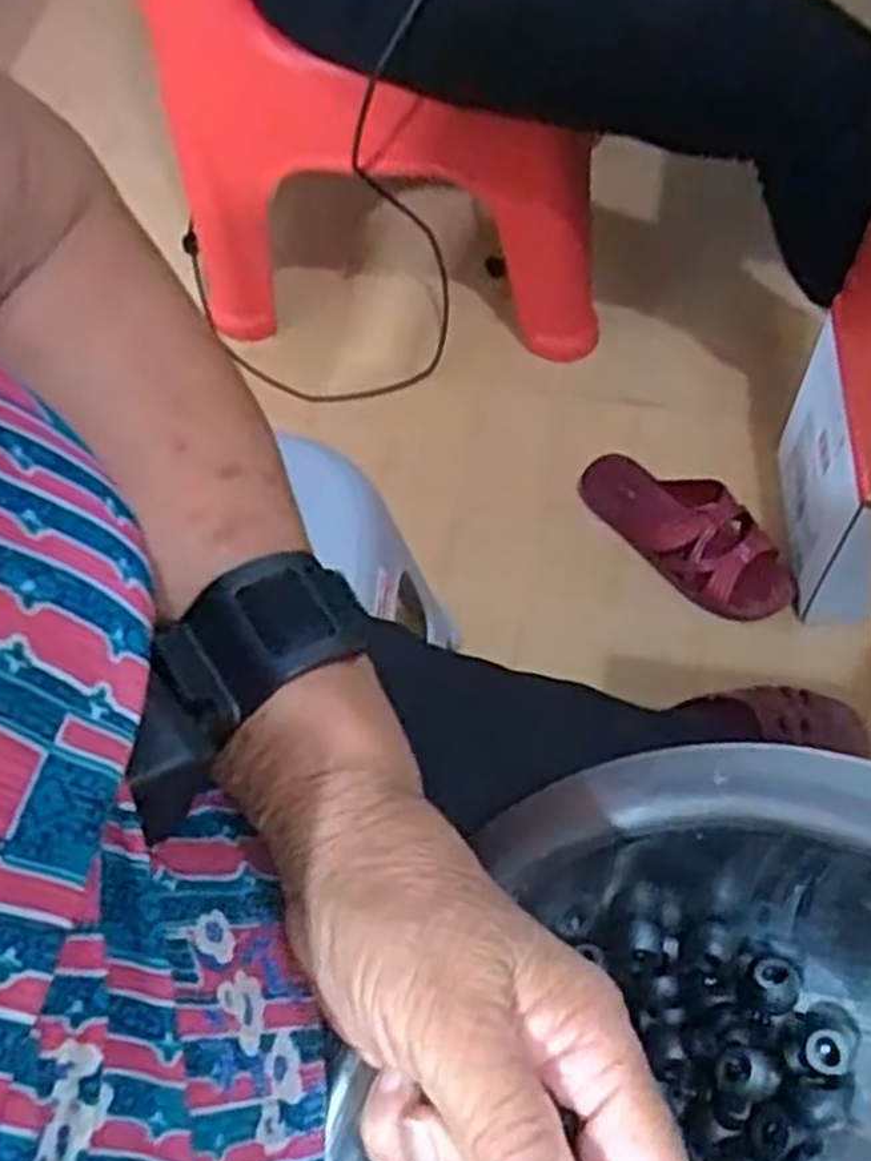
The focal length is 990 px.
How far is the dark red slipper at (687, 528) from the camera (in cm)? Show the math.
Opposite edges: (608, 454), (780, 612)
True size across the view: about 22.9 cm
Apparent size = sqrt((780 - 608)^2 + (612 - 454)^2) = 234 px
Distance from the camera = focal length * true size / apparent size = 990 * 22.9 / 234 = 96.9 cm
